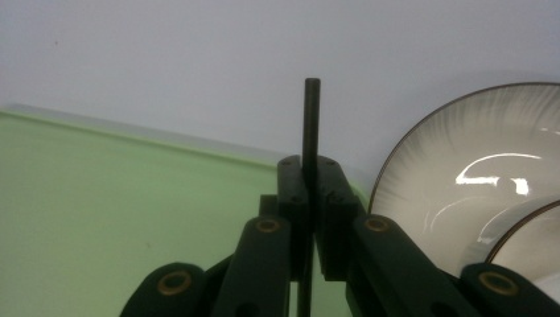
(1) How far away from the viewer does the plate at 448,172 sit, in centimetres?
Solution: 18.3 cm.
(2) Which of the two, pixel 124,259 or the stick at 309,119, is further from the camera?
Solution: Pixel 124,259.
(3) How far is pixel 24,284 beyond pixel 403,169 as seen from the camera, in centimetres?
Solution: 7.1 cm.
(4) Quick one: depth of pixel 421,61, in centimetres?
Solution: 20.2 cm.
